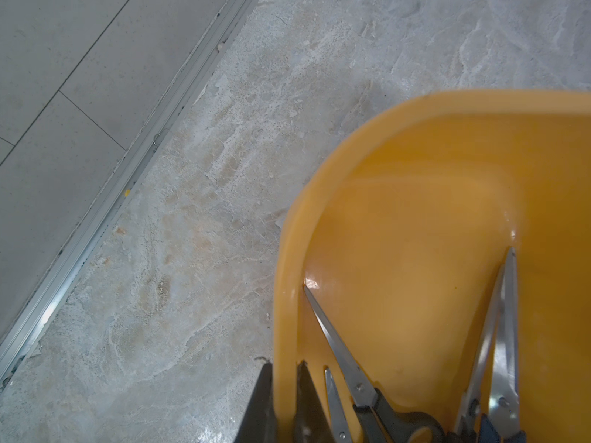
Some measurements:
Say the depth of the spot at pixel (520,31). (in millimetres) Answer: The camera is 278 mm from the spot at pixel (520,31).
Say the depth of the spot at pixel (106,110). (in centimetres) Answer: 26.7 cm or so.
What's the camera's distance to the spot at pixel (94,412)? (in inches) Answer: Looks like 7.2 in.
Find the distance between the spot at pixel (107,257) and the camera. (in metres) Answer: 0.219 m, roughly.
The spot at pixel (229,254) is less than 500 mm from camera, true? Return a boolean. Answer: true
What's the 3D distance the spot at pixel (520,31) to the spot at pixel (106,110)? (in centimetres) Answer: Roughly 44.9 cm in a straight line.
